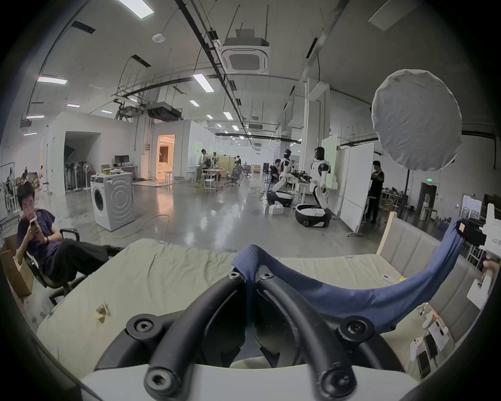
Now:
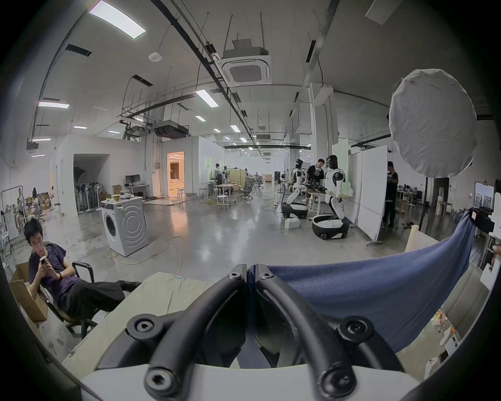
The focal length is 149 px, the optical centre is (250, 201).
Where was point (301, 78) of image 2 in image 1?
[298, 73]
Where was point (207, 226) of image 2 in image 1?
[193, 208]
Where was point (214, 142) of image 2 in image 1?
[206, 128]
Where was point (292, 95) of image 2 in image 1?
[289, 88]
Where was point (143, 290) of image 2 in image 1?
[127, 253]
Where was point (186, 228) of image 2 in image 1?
[172, 208]
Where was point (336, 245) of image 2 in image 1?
[317, 233]
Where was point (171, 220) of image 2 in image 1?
[157, 200]
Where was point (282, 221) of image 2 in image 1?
[266, 207]
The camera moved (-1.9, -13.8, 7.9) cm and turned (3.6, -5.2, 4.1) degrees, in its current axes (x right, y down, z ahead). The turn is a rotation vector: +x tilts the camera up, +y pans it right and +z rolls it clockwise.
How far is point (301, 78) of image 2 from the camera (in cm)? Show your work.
Match in image 1: (298, 73)
Lens distortion: too large to triangulate
Depth by eye ≈ 411.0 cm
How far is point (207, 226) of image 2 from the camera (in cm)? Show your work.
Match in image 1: (193, 208)
Lens distortion: small
With the camera's turn undone = (193, 208) rotated by (-3.6, 5.2, -4.1) degrees = (209, 221)
Parallax in y = 221 − 226 = -5 px, too small to triangulate
Depth by eye ≈ 330.2 cm
